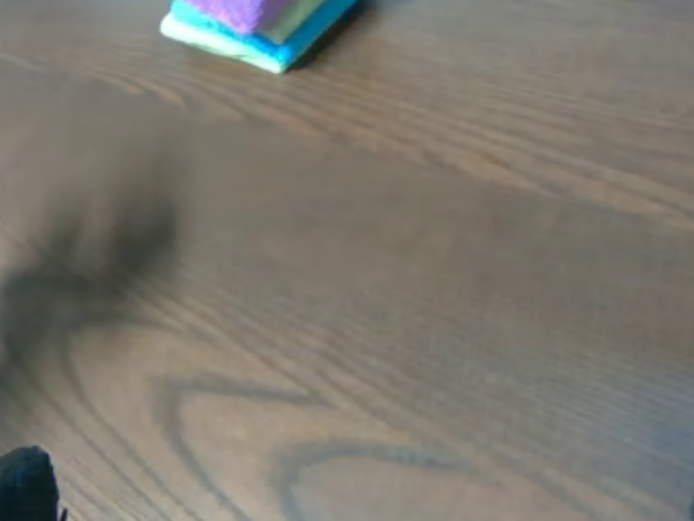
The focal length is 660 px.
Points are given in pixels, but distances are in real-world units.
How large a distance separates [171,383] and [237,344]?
0.05 meters

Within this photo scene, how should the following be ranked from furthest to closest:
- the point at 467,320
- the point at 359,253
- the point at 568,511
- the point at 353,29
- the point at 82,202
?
the point at 353,29, the point at 82,202, the point at 359,253, the point at 467,320, the point at 568,511

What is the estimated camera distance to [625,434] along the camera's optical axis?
0.31 meters

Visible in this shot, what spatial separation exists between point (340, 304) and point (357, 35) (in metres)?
0.28

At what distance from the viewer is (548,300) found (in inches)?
14.50

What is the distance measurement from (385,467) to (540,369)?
0.10m

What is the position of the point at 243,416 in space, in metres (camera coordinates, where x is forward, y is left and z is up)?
(0.383, 0.059, -0.090)

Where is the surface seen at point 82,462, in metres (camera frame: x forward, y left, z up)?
(0.397, 0.157, -0.121)

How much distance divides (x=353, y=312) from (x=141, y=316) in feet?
0.50

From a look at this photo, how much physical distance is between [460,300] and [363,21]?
0.32 m

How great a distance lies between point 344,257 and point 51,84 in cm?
43.2

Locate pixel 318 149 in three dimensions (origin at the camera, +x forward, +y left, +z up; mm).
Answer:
(503, 21, 84)

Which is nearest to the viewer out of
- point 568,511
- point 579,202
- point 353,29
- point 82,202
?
point 568,511

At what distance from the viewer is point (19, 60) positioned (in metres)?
0.74

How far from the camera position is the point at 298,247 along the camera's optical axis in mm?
449

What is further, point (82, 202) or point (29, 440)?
point (82, 202)

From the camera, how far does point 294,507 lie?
341mm

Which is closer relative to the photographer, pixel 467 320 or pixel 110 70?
pixel 467 320

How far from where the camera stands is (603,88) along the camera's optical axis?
454 mm

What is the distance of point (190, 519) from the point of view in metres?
0.35

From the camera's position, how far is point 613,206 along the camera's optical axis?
393 millimetres

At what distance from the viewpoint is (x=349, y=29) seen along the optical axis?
0.59 m

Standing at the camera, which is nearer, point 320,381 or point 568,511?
point 568,511
